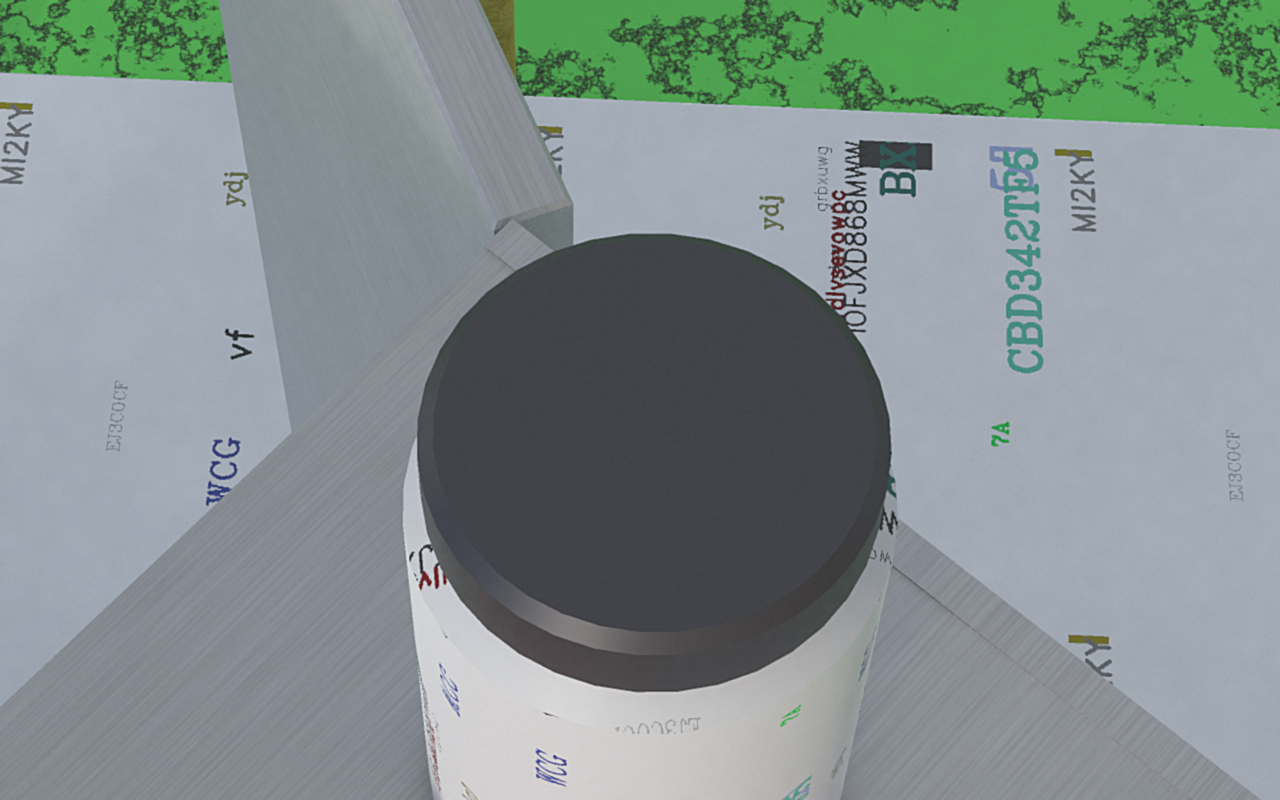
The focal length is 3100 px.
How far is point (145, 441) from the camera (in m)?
1.170
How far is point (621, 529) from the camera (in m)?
0.360
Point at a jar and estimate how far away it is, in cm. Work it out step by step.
Location: (647, 531)
Opposite edges: (403, 516), (897, 516)
Size in the image = 897 - 403 = 494 px
Actual size ≈ 6.1 cm
Depth = focal length × actual size / size in the image = 3100 × 6.1 / 494 = 38.3 cm
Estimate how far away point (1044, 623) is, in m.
1.143
